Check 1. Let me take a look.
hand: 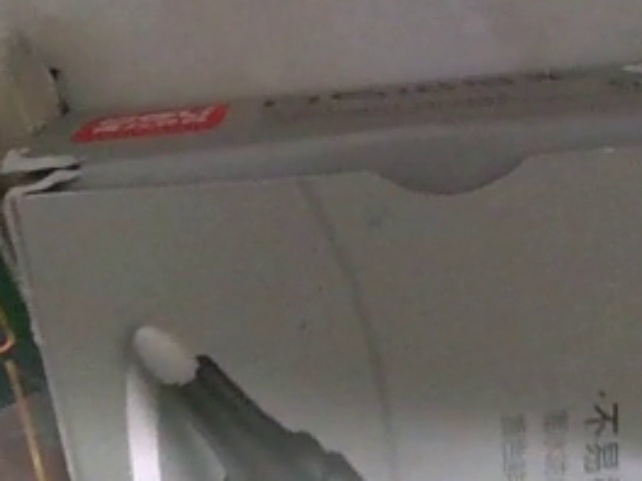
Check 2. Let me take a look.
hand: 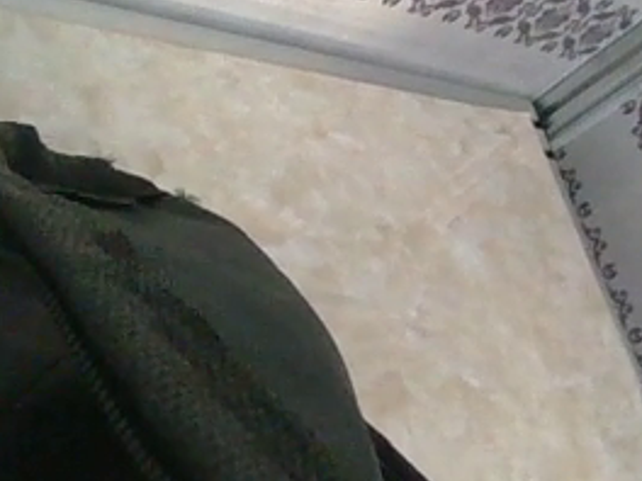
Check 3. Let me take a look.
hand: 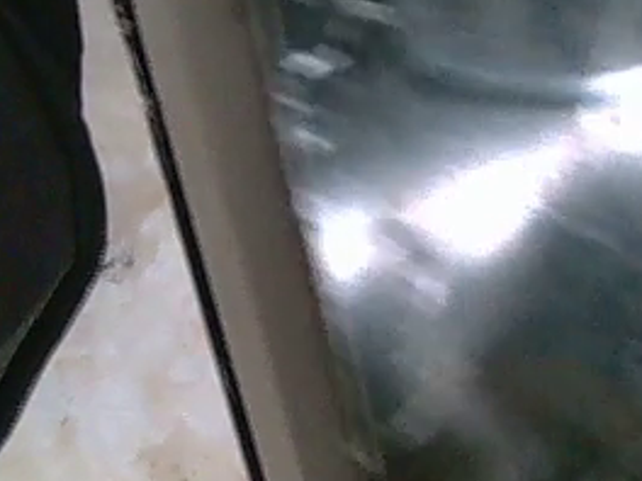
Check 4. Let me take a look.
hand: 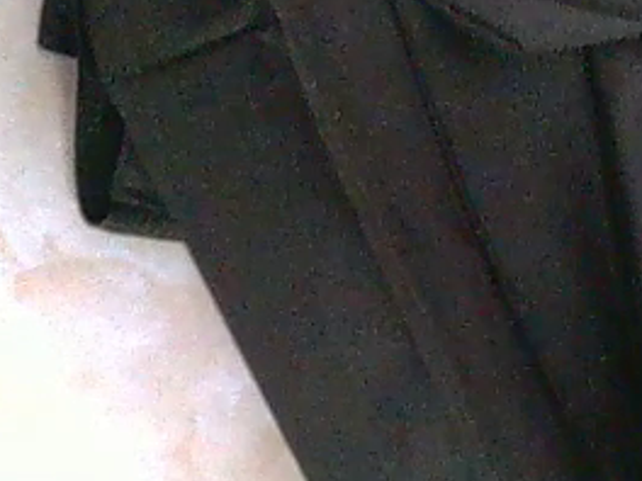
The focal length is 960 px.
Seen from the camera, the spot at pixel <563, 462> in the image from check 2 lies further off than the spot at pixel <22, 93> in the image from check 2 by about 0.124 metres.
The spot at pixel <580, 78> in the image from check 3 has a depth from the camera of 0.074 metres.
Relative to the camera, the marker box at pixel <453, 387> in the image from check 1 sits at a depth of 0.098 metres.
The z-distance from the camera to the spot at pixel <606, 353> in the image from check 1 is 0.097 metres.
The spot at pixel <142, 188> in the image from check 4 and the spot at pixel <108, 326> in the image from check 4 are 0.040 metres apart.
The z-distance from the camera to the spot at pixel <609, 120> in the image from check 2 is 0.816 metres.
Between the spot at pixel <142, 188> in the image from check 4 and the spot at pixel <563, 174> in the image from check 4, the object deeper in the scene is the spot at pixel <142, 188> in the image from check 4.
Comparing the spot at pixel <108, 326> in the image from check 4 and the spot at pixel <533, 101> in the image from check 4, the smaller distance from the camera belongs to the spot at pixel <533, 101> in the image from check 4.
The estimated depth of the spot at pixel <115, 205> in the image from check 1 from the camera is 0.092 metres.
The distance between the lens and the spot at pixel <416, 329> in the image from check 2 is 0.568 metres.
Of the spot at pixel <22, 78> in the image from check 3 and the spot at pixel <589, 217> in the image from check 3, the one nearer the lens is the spot at pixel <589, 217> in the image from check 3.
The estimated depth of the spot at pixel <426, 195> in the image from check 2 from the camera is 0.635 metres.
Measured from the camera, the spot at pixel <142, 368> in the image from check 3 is 0.408 metres away.
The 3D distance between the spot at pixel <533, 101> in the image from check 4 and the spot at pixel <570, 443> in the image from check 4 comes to 0.076 metres.
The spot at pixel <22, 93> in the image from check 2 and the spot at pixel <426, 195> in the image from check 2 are 0.272 metres apart.
